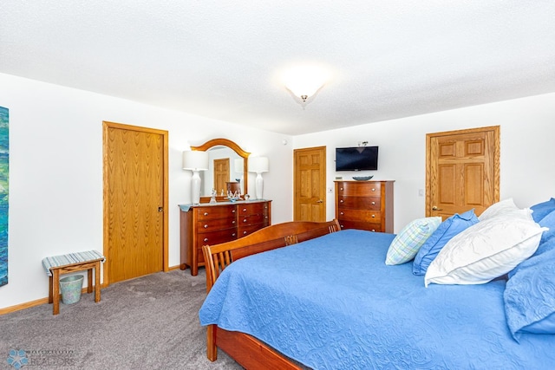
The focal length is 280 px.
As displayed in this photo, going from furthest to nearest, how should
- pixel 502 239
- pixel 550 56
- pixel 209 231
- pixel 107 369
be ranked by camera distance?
pixel 209 231 → pixel 550 56 → pixel 107 369 → pixel 502 239

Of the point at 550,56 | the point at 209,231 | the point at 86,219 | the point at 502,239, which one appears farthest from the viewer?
the point at 209,231

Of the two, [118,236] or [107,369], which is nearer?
[107,369]

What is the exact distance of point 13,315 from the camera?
2641 millimetres

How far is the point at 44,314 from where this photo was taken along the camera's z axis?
2.65m

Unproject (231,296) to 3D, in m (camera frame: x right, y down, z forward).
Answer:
(-0.29, 0.71, 1.74)

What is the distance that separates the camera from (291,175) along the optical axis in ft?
19.9

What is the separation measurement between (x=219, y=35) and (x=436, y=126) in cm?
361

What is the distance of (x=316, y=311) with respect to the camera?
138 centimetres

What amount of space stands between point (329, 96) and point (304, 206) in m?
2.95

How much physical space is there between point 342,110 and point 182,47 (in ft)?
8.27

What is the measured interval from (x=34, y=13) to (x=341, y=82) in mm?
2513

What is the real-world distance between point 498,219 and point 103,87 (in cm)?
375

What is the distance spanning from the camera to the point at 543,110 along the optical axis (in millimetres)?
3373

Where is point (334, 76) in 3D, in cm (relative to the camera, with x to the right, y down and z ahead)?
(57, -108, 275)

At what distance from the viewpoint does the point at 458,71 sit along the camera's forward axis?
105 inches

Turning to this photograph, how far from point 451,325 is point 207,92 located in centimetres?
307

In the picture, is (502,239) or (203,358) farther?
(203,358)

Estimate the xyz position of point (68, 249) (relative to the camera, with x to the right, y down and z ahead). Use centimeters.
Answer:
(-238, 73, 312)

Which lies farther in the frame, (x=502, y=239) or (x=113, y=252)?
(x=113, y=252)

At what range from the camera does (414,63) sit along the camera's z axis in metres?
2.49

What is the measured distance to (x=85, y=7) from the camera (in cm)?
168

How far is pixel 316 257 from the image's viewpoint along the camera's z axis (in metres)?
2.00
